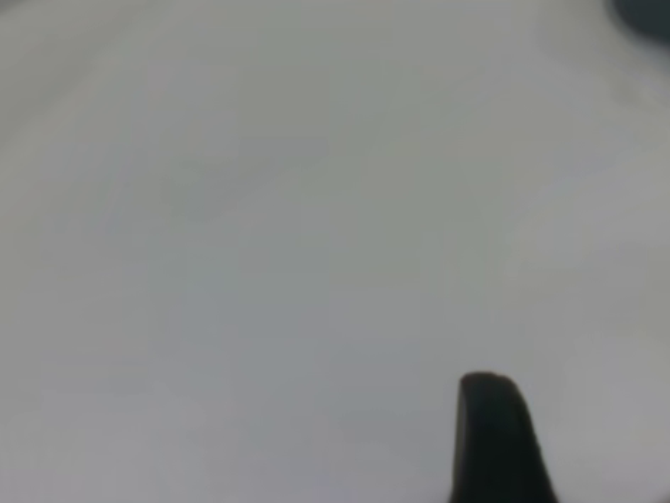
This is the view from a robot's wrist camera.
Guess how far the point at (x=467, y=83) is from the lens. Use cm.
~63.9 cm
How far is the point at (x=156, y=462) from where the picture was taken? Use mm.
~624 mm
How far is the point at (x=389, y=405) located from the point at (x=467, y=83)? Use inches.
~9.5 in
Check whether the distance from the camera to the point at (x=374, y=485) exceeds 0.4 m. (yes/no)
yes
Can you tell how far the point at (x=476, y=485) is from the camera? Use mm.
~95 mm
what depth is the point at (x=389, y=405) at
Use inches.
~23.5 in
